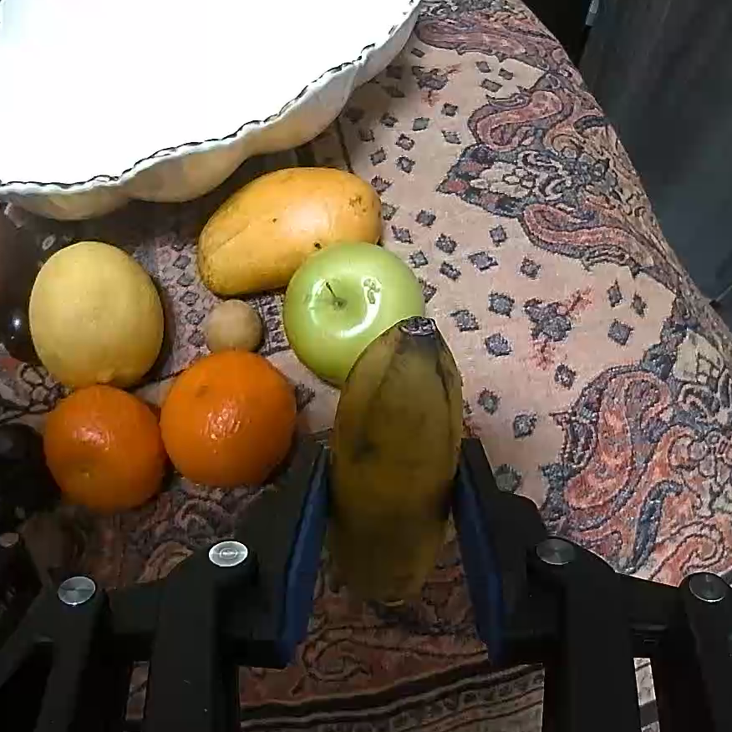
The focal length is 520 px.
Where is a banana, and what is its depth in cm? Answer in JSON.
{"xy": [402, 406], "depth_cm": 9.3}
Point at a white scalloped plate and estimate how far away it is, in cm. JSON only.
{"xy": [206, 40], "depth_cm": 27.4}
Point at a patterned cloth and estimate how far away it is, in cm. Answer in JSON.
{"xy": [620, 406], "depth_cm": 18.6}
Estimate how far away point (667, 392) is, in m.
0.187
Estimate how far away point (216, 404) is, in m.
0.154
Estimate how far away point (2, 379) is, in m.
0.192
